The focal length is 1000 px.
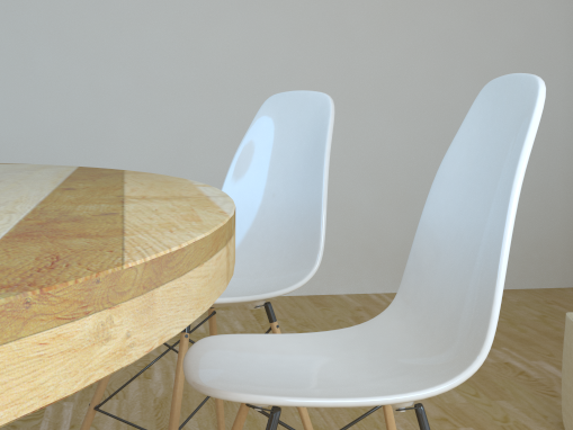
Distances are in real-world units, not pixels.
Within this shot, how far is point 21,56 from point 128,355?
13.4 feet

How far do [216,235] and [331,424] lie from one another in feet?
6.38

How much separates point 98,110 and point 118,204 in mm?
3537

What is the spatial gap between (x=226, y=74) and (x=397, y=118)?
0.86 metres

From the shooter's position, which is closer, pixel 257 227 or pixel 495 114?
pixel 495 114

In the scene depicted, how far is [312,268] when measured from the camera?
84.0 inches

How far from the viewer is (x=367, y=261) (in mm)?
4862

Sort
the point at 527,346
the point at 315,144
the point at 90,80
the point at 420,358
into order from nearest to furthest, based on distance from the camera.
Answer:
the point at 420,358 → the point at 315,144 → the point at 527,346 → the point at 90,80

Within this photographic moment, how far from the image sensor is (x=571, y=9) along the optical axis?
4.92m

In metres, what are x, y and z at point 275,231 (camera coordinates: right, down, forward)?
(-0.02, 0.04, 2.32)

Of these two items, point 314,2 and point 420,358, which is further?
point 314,2

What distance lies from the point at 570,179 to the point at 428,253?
3577mm

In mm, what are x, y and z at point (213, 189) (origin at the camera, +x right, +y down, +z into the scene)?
(-103, -36, 1422)

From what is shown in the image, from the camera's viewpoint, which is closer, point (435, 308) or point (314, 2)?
point (435, 308)

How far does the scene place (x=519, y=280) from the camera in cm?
500

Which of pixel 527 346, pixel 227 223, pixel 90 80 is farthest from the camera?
pixel 90 80

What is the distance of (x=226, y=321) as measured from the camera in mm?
4204

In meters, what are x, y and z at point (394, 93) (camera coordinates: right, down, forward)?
(0.53, -0.59, 4.81)

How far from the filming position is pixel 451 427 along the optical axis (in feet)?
8.95

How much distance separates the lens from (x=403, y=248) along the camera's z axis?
4.89 metres

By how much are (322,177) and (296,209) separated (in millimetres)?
126

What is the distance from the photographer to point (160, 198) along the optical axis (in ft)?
4.09

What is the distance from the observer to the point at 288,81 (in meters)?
4.72
